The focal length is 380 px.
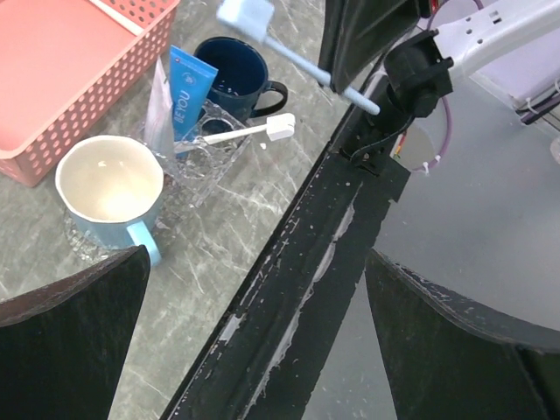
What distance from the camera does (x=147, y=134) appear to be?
1.186ft

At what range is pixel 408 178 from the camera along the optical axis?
0.58m

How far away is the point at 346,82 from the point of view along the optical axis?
0.904ft

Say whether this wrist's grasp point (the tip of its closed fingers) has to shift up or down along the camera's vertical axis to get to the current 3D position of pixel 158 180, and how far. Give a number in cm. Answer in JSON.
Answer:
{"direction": "up", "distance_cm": 4.4}

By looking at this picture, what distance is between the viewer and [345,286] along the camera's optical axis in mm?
468

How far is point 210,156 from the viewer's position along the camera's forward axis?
39.1 centimetres

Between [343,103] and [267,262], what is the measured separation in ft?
0.97

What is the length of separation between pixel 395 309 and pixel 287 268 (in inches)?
13.65

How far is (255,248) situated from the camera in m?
0.45

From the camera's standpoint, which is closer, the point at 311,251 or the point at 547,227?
the point at 311,251

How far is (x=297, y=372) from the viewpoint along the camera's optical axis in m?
0.41

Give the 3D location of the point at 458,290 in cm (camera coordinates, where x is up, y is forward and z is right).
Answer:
(-11.1, 52.7, 24.8)

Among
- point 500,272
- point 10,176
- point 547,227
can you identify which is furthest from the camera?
point 547,227

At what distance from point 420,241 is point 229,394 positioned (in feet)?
1.07

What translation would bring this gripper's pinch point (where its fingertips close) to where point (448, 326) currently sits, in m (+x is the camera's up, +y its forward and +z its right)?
(-0.006, -0.068, 0.046)

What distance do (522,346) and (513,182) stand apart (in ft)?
2.32

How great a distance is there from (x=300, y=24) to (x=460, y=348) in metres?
0.66

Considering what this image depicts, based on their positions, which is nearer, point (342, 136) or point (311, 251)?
point (311, 251)

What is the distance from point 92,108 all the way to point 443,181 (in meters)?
0.51

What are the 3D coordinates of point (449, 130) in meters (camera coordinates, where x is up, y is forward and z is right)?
(0.136, 0.652, 0.289)

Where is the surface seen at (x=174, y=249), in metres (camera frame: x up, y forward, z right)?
(-0.045, 0.421, -0.119)

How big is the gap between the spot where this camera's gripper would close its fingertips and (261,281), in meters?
0.30

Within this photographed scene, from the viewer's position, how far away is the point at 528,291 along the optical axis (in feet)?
1.88

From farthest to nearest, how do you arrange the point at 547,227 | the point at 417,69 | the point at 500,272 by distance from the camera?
the point at 547,227 > the point at 500,272 > the point at 417,69

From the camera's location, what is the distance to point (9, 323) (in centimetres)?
7.3

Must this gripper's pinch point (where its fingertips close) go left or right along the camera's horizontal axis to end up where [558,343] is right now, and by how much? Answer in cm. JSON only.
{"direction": "right", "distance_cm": 5.4}

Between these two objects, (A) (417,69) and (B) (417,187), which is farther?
(B) (417,187)
